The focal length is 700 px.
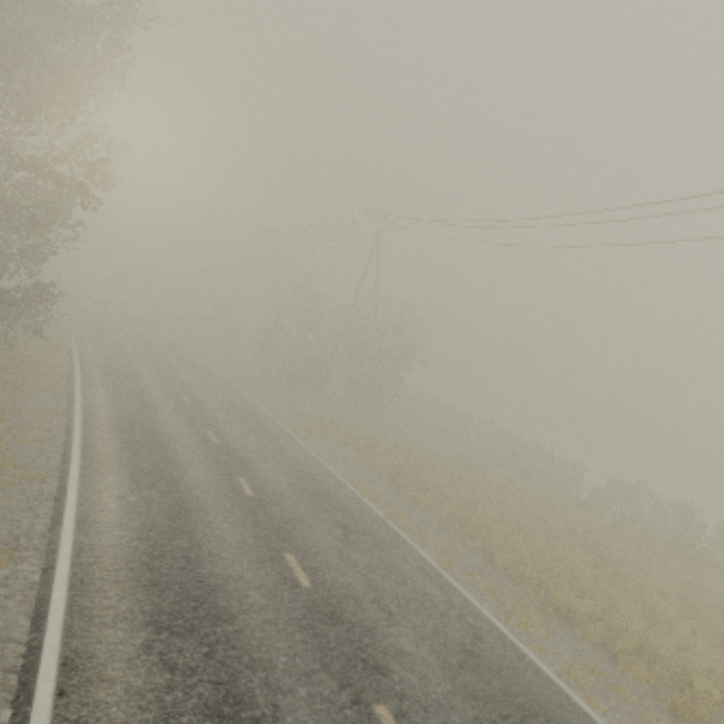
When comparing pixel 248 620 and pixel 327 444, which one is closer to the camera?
pixel 248 620

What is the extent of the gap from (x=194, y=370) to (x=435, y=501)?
63.6ft

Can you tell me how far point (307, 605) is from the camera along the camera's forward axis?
1117cm

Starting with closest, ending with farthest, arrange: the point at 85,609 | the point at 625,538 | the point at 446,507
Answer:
the point at 85,609
the point at 446,507
the point at 625,538

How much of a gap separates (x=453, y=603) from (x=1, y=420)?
38.9 ft

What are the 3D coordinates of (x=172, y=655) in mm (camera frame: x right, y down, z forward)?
(-2205, 3585, 8899)

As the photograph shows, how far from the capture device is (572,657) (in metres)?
12.2

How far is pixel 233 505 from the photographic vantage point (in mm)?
15533

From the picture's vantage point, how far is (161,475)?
16599 millimetres

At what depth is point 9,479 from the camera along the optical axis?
46.9 ft

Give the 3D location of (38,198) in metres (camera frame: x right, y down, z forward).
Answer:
(-9.40, -4.82, 22.67)

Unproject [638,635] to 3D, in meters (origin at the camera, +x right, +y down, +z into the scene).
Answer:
(5.71, 5.67, 13.54)

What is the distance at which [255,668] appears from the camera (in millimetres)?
8928

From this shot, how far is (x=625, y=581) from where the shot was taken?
60.8 feet

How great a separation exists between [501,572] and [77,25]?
2039cm

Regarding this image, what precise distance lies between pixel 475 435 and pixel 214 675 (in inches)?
1291

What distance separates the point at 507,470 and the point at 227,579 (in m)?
22.2

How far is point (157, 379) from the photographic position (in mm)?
30626

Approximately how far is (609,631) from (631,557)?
28.2 ft

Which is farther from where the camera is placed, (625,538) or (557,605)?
(625,538)

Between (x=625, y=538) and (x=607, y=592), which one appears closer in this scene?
(x=607, y=592)

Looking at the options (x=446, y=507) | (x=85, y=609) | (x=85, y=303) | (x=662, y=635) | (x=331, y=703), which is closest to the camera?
(x=331, y=703)

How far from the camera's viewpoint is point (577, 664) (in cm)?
1211
